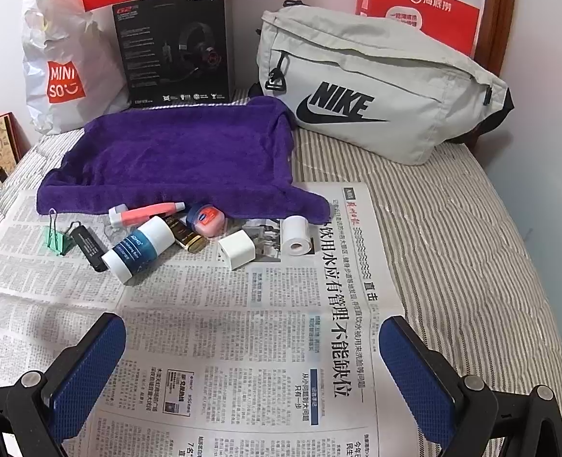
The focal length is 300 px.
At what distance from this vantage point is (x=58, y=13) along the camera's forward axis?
28.7cm

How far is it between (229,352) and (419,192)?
1.068ft

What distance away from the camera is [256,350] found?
0.237 meters

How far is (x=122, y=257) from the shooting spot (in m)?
0.257

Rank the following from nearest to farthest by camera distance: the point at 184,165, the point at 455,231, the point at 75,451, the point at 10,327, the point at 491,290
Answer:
the point at 75,451 < the point at 10,327 < the point at 491,290 < the point at 455,231 < the point at 184,165

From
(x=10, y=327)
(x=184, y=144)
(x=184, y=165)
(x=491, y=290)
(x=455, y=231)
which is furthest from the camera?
(x=184, y=144)

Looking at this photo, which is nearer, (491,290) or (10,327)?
(10,327)

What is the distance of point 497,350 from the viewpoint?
0.237 m

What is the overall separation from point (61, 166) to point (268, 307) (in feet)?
1.159

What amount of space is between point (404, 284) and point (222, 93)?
0.465m

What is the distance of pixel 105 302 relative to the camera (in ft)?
0.823

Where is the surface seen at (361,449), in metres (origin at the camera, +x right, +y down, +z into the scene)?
(0.069, 0.176, 0.184)

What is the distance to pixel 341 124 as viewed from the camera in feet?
1.405

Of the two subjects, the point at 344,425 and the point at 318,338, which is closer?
the point at 344,425

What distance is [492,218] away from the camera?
368 mm

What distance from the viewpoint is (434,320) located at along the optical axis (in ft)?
0.860

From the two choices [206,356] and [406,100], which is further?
[406,100]

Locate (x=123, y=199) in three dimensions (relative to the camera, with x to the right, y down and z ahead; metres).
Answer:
(-0.189, -0.035, 0.322)

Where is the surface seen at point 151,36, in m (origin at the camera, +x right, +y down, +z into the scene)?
(-0.225, -0.351, 0.420)

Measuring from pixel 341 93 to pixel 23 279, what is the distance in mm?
499

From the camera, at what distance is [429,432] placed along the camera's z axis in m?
0.064

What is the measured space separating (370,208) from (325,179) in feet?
0.253

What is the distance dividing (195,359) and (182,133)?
36.1 cm
